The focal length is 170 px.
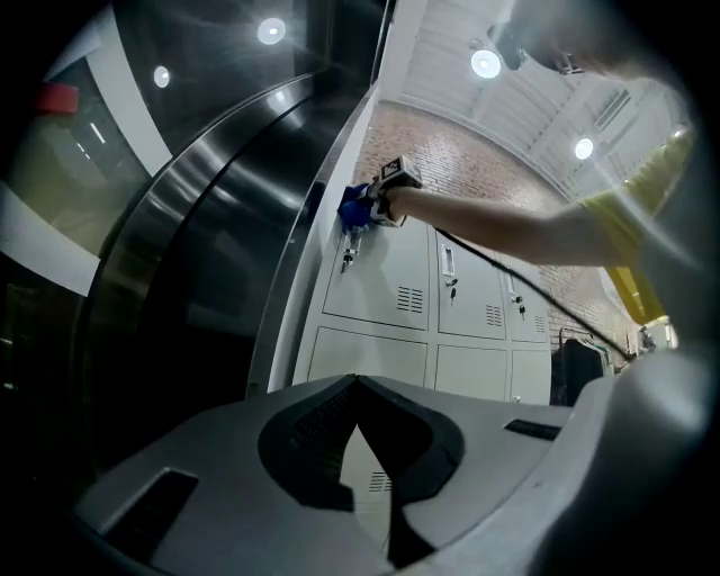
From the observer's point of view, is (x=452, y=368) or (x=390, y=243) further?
(x=390, y=243)

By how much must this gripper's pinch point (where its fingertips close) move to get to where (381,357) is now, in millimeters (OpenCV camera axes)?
(37, 101, 247)

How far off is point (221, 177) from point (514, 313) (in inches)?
34.61

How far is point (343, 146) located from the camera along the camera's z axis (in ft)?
1.38

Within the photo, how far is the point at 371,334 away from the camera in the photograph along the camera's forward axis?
0.37 metres

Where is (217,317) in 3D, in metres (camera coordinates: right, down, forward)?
(-0.178, 0.038, 0.173)

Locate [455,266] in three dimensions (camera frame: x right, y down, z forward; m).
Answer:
(0.282, -0.064, 0.473)

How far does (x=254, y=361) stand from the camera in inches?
6.78

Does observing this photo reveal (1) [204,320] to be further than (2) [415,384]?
No

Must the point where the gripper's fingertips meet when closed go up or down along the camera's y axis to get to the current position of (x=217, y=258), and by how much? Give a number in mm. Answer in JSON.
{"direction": "up", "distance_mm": 95}

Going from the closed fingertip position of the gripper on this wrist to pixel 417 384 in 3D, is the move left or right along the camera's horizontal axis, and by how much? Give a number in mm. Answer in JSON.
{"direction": "right", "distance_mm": 121}

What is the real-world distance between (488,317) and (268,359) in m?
0.55

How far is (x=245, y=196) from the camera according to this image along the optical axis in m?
0.24

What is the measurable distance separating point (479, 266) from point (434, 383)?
0.39 meters

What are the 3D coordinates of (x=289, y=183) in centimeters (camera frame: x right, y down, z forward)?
(-12.6, -18.2, 25.9)

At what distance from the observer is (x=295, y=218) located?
0.24 metres

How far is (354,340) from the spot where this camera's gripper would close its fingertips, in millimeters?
260

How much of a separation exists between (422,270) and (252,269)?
39.8 centimetres

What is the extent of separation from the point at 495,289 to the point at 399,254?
1.135 ft

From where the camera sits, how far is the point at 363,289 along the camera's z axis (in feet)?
1.33

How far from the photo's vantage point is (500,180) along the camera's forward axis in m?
1.63

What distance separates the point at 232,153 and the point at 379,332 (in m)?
0.52

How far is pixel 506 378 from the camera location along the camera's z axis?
0.37 m

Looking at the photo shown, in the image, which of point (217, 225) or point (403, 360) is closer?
point (217, 225)

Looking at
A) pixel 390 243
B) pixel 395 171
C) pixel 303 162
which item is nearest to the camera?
pixel 303 162

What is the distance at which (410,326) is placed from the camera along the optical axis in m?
0.39

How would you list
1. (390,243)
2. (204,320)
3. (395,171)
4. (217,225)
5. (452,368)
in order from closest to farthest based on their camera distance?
(204,320), (217,225), (395,171), (452,368), (390,243)
